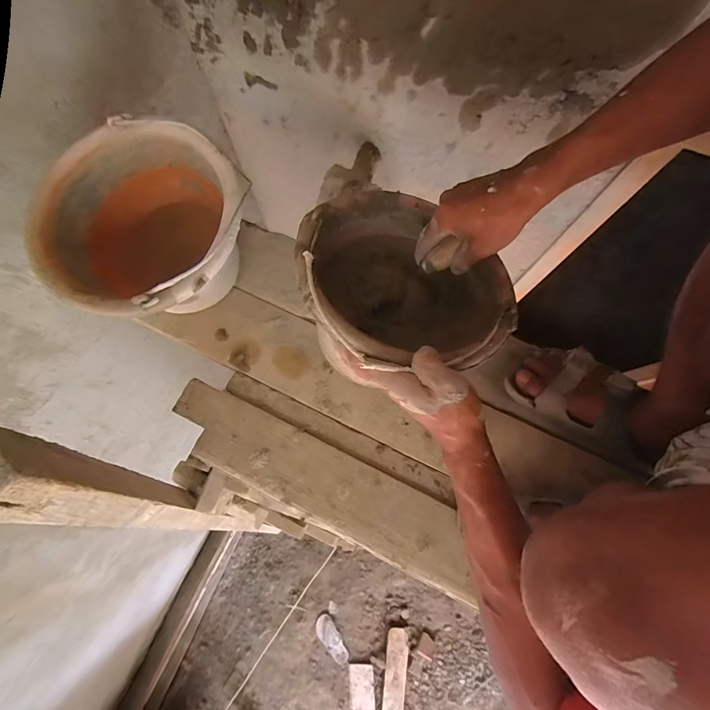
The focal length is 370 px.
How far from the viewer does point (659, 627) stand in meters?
0.128

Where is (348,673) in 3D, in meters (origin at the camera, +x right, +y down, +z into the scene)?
(-0.039, 1.848, 2.178)

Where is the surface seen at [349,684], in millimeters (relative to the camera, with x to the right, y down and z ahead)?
(-31, 1903, 2165)

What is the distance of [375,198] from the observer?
18.55 inches

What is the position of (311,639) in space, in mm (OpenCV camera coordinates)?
(-260, 1684, 2218)

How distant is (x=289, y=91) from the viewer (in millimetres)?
733

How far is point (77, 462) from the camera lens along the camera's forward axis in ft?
1.035

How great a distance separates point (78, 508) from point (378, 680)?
2.563 metres

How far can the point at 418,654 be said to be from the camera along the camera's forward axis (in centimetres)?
219.7

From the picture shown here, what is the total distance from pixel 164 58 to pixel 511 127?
0.640 m

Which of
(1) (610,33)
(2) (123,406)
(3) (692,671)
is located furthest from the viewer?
(2) (123,406)

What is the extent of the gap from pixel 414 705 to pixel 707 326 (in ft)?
8.929

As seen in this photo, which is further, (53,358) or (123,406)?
(123,406)

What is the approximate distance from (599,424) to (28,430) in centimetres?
105.0

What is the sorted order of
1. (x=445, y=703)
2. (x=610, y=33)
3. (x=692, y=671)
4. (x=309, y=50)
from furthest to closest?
(x=445, y=703) → (x=309, y=50) → (x=610, y=33) → (x=692, y=671)

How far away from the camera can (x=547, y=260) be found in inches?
33.08

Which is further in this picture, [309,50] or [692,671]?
[309,50]

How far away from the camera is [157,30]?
0.661 metres

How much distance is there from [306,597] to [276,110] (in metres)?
2.419

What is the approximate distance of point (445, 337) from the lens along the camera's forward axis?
17.52 inches

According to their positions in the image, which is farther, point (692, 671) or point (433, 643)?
point (433, 643)

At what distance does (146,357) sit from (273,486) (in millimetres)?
691

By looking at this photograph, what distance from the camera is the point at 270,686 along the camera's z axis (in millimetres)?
2189
